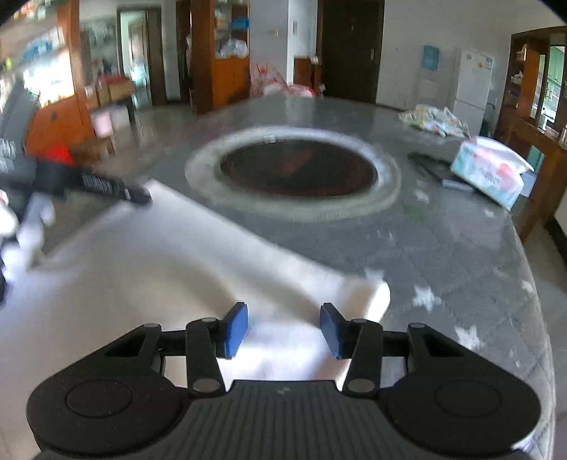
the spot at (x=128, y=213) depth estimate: 26.6 centimeters
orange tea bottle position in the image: no orange tea bottle in view
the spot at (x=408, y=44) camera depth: 269.2 centimeters
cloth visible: yes
